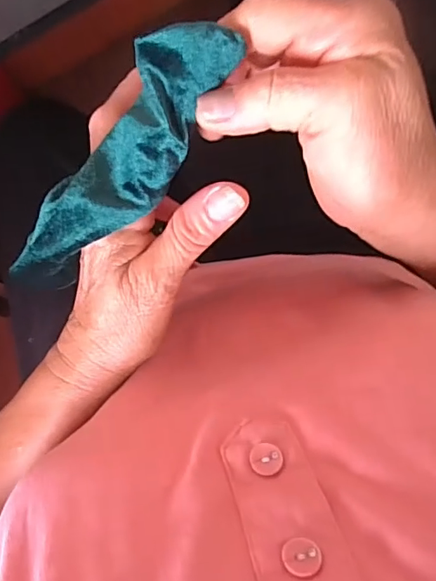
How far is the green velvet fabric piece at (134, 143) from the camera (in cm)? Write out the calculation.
Edges: (206, 21), (53, 286)
Physical size ≈ 14.2 cm
Size in the image = √((206 - 53)² + (286 - 21)²) = 306 px
Focal length ≈ 490 px
Depth = focal length · physical size / size in the image = 490 · 14.2 / 306 = 22.7 cm
